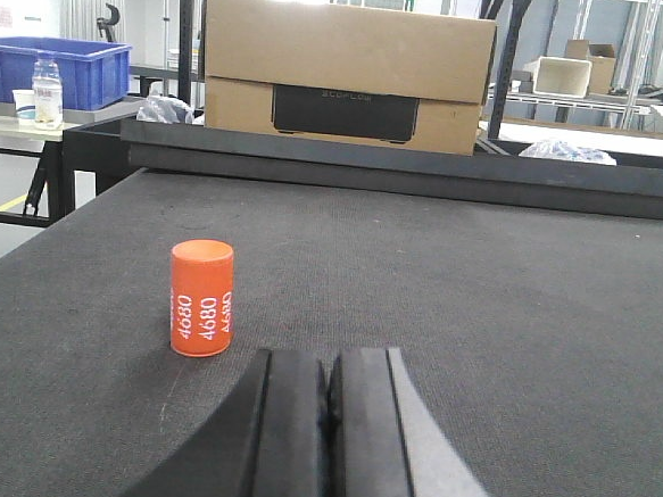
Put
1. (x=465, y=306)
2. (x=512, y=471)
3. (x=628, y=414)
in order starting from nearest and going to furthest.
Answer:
1. (x=512, y=471)
2. (x=628, y=414)
3. (x=465, y=306)

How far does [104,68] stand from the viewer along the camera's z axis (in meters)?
1.610

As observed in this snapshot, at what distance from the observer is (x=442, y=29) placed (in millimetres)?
891

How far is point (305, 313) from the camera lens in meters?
0.512

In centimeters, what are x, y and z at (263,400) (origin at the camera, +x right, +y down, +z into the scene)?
(-1.1, 2.4, 9.1)

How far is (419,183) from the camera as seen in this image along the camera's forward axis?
949 millimetres

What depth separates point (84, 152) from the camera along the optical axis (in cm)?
134.9

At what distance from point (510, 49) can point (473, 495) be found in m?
1.986

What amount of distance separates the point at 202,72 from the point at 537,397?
79.7 centimetres

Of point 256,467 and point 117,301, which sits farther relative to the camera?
point 117,301

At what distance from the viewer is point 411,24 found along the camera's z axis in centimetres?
88.5

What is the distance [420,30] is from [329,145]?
0.231 metres

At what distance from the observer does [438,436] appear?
0.086 meters

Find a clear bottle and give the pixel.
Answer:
(47, 91)

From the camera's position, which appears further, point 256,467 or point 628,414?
point 628,414

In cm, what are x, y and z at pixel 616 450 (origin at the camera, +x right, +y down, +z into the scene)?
(18.7, 13.2, 38.2)

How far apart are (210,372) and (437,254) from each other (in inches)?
14.63

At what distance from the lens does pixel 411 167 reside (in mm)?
937

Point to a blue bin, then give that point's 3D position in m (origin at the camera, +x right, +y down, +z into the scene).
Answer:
(90, 80), at (-0.657, -0.459, 1.513)

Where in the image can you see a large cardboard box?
[348,73]
